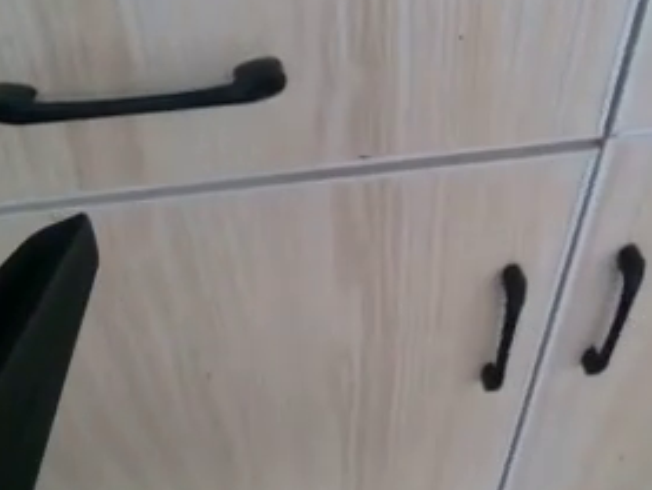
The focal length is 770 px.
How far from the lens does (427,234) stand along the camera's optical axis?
494 millimetres

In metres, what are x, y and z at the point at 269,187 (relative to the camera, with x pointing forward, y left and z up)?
(0.433, 0.031, 0.032)

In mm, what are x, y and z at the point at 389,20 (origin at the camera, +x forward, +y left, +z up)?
(357, -29, 103)

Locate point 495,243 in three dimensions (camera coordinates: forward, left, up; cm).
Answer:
(51.3, -11.3, 0.1)

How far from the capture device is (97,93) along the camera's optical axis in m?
0.361

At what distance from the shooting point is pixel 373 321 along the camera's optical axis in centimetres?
56.1

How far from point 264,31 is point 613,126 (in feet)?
0.711

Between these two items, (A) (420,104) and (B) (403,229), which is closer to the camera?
(A) (420,104)

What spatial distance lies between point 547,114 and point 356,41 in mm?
127

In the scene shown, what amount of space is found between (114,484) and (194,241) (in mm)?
305

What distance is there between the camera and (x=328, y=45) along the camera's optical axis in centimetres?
36.3

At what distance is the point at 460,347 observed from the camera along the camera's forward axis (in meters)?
0.602

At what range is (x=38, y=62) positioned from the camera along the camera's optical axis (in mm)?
344

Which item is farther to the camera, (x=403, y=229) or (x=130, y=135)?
(x=403, y=229)

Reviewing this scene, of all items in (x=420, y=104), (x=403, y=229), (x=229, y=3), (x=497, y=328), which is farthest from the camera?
(x=497, y=328)

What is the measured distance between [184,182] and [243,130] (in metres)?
0.048

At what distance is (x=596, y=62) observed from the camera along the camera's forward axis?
40.5 cm

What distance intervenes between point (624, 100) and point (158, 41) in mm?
255

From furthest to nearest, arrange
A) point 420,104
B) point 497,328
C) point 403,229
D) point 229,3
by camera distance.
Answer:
point 497,328 → point 403,229 → point 420,104 → point 229,3

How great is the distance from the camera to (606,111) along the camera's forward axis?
43.5cm

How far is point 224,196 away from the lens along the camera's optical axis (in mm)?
435

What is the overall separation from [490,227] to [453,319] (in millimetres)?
101

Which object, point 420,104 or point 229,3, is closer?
point 229,3
